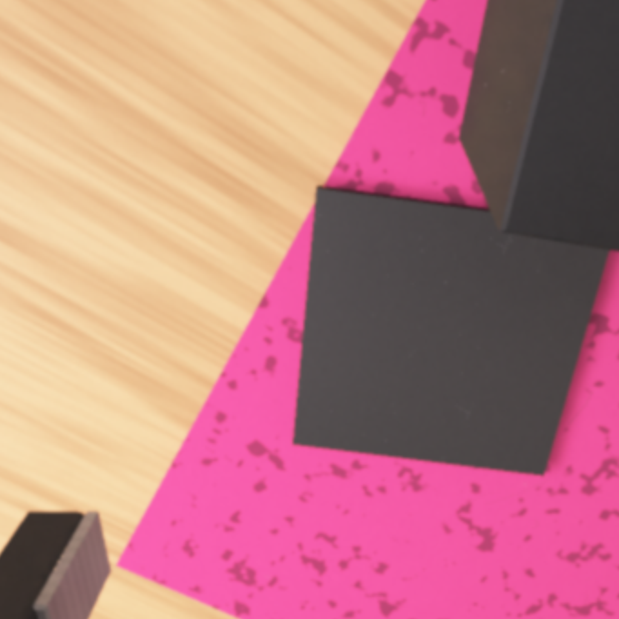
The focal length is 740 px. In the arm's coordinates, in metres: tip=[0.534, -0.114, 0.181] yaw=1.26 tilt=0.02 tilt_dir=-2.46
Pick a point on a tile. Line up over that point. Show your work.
Tile: pixel (438, 333)
Spot straight below the gripper: (385, 306)
Offset right in the picture ≈ 0.017 m
Offset up in the picture ≈ -0.008 m
Picture right, in the arm's axes = (cos(yaw), sin(yaw)) = (cos(1.26), sin(1.26)) = (0.306, 0.952)
Picture up, in the arm's axes = (-sin(yaw), cos(yaw)) = (-0.952, 0.306)
Move = offset right * picture right + offset up * picture up = 0.017 * (0.306, 0.952) + (-0.008) * (-0.952, 0.306) = (0.013, 0.014) m
Target = tip + move = (0.534, -0.114) + (0.013, 0.014) = (0.547, -0.100) m
Distance to move = sqrt(0.013^2 + 0.014^2) = 0.019 m
Lined up before the move (within 0.02 m)? 0.019 < 0.02, so yes
